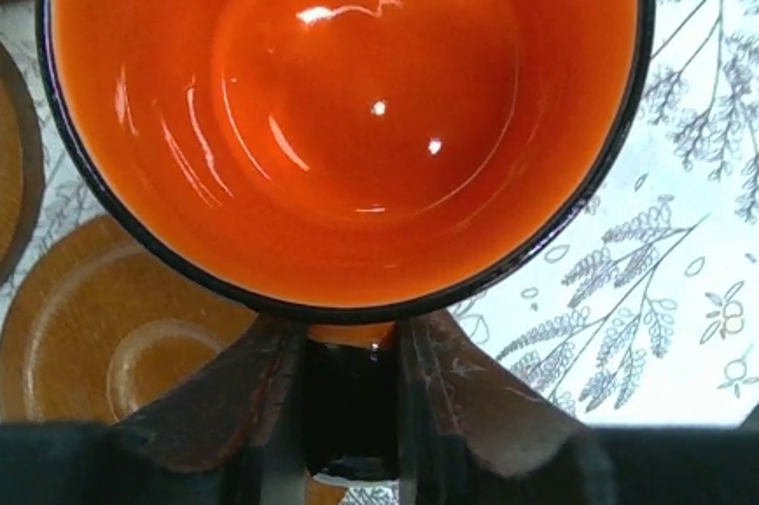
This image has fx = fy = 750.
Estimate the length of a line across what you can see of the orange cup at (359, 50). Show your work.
Physical size ≈ 8.1 cm
Endpoints: (42, 50), (647, 50)
Apparent size = 647 − 42 = 605 px
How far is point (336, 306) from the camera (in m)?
0.100
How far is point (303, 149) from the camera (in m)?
0.138
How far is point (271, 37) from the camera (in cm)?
13.6
